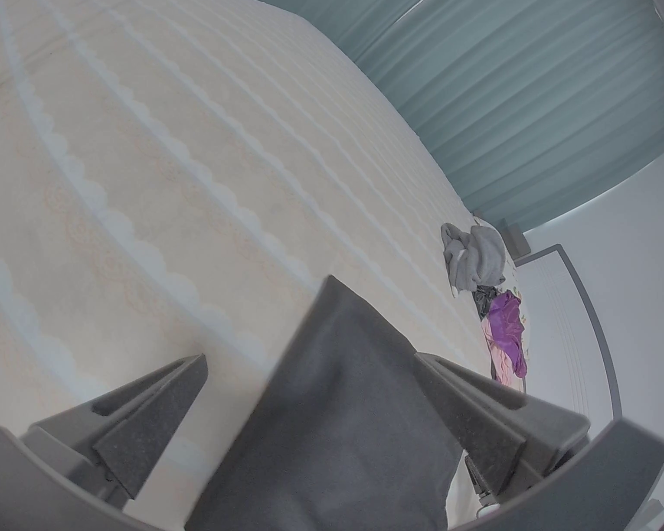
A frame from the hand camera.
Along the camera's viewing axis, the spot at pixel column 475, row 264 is 44.2 cm out.
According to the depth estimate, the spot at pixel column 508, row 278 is 83.7 cm from the camera.
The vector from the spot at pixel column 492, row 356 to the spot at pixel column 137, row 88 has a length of 85.0 cm.
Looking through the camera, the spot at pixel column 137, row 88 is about 12.3 cm away.
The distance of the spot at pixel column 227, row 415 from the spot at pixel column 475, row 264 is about 50.2 cm.
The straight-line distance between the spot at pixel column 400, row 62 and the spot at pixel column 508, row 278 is 133.6 cm.
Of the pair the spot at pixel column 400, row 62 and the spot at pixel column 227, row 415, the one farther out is the spot at pixel column 400, row 62.
